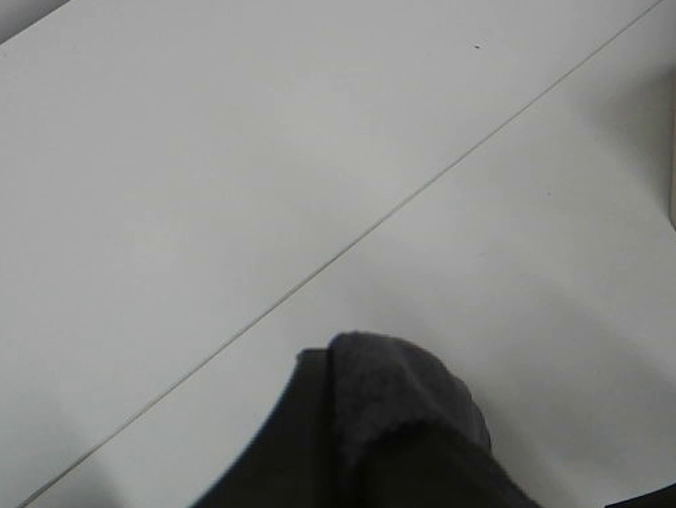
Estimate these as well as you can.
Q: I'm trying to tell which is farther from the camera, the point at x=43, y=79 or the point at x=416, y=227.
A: The point at x=43, y=79
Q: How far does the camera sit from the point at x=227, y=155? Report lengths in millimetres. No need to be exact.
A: Approximately 701 millimetres
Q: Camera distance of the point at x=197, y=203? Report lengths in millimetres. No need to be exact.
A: Approximately 679 millimetres
